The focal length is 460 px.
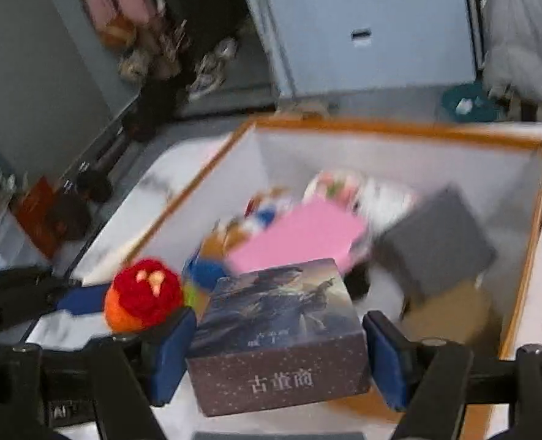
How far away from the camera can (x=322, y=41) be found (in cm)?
188.9

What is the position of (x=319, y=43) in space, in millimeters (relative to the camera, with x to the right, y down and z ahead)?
(210, -775, 1900)

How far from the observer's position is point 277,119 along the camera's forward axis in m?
0.458

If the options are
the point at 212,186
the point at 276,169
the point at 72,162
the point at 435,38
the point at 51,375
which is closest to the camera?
the point at 51,375

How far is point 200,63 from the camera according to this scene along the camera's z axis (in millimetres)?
2886

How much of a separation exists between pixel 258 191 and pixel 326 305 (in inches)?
14.03

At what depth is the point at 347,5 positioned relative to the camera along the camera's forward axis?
68.19 inches

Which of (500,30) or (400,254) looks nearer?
(400,254)

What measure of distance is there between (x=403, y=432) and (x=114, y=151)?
2551mm

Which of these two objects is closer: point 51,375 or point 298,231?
point 51,375

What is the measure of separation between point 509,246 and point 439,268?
114 millimetres

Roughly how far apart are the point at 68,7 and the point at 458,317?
2.758 m

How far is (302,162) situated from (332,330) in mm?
368

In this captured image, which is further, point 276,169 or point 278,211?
point 276,169

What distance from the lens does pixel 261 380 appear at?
11.6 cm

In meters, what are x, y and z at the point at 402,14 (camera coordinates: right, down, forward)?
(0.532, -0.839, 1.686)

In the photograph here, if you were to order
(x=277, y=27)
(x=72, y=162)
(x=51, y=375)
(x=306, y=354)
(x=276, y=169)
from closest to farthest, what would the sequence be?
(x=51, y=375)
(x=306, y=354)
(x=276, y=169)
(x=277, y=27)
(x=72, y=162)

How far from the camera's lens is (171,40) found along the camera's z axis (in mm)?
2707

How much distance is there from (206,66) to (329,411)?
282.9 cm

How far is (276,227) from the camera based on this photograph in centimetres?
38.4

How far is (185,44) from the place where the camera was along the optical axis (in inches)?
110.77

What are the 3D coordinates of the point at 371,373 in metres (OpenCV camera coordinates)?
(0.026, 0.041, 0.115)

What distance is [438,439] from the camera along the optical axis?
0.060m
